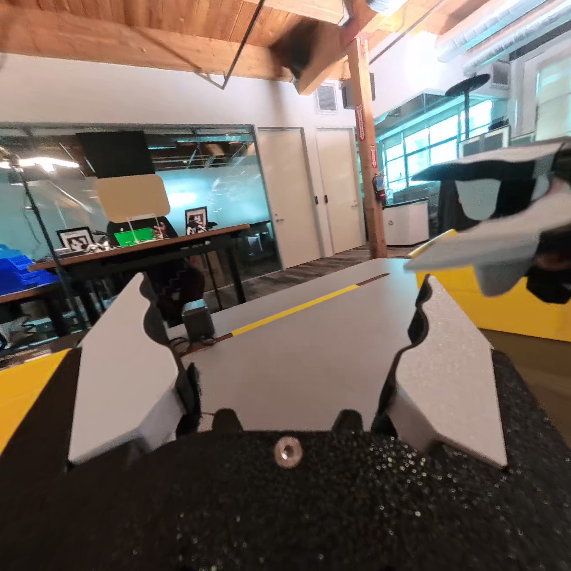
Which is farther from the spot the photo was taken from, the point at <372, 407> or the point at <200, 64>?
The point at <200, 64> is deeper.

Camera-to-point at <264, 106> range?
Estimated at 12.8 feet.

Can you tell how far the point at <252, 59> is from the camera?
11.9 feet or so.

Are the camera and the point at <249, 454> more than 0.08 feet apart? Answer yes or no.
yes

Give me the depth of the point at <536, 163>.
Estimated at 0.6 feet.

